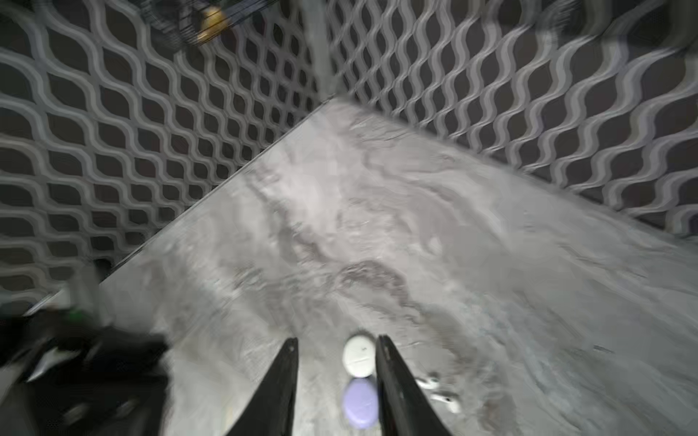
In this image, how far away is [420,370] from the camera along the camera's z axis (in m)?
0.338

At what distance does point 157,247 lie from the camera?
20.76 inches

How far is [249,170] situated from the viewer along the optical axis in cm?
61.5

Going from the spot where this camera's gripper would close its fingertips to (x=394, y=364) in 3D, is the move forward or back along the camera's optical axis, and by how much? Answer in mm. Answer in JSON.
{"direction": "back", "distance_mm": 18}

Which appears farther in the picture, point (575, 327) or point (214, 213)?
point (214, 213)

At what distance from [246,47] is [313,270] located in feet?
1.610

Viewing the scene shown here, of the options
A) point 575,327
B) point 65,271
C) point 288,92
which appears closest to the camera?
point 575,327

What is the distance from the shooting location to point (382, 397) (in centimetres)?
8.7

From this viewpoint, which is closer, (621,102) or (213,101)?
(621,102)

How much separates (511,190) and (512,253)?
0.129 m

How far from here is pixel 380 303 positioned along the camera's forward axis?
394 mm

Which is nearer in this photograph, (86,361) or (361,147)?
(86,361)

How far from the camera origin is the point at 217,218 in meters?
0.545

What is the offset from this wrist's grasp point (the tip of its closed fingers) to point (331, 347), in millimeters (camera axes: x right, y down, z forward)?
(-7, 143, 276)

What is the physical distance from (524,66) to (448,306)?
39.5 centimetres

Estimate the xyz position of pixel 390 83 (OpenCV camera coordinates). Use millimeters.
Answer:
(135, -304, 615)

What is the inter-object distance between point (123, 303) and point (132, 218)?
0.178 metres

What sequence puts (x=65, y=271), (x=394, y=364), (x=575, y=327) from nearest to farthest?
(x=394, y=364), (x=575, y=327), (x=65, y=271)

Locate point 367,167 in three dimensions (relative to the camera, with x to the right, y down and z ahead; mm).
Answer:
(71, -95, 559)

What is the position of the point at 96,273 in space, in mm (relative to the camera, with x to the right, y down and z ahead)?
(-509, 123, 516)

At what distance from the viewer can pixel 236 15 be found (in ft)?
1.327

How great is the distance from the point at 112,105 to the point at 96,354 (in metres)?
0.465

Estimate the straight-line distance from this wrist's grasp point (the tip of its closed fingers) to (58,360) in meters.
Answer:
0.155

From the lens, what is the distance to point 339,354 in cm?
36.3

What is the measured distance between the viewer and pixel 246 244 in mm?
496

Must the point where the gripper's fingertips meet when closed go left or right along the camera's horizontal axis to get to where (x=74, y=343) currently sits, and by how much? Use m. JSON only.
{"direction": "left", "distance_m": 0.143}

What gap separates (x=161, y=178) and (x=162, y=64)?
222mm
